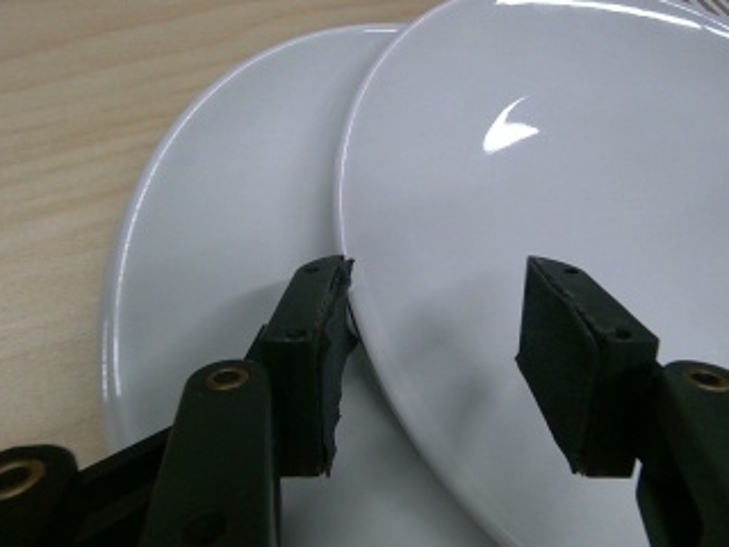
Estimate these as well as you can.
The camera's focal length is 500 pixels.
Q: how far is it point (128, 402) to point (529, 167)
A) 15 mm
B) 61 mm
C) 30 mm
D) 122 mm
A: D
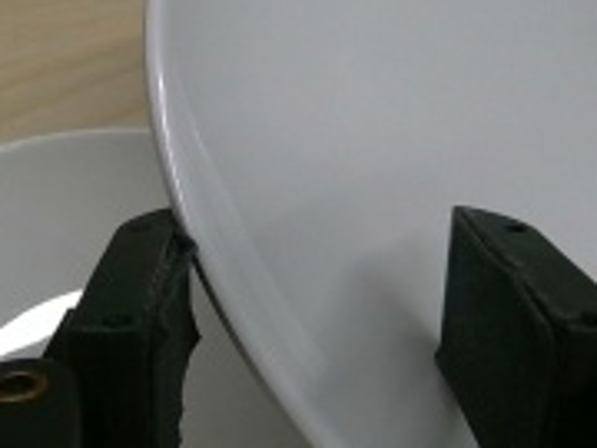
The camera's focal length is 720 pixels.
Q: how far is it point (167, 323) to point (383, 273)
A) 36 mm
B) 14 mm
C) 22 mm
D) 59 mm
A: A
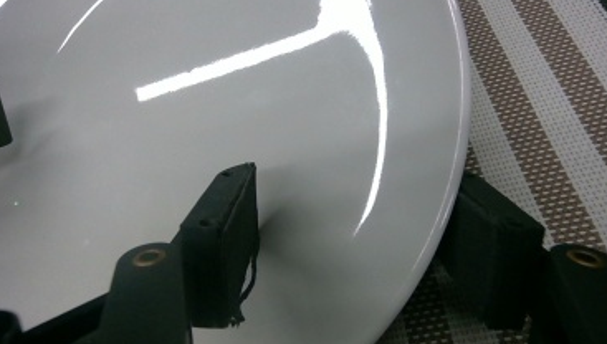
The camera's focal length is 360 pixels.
Q: how far is it point (574, 258) to point (220, 43)
A) 121 mm
B) 256 mm
A: A
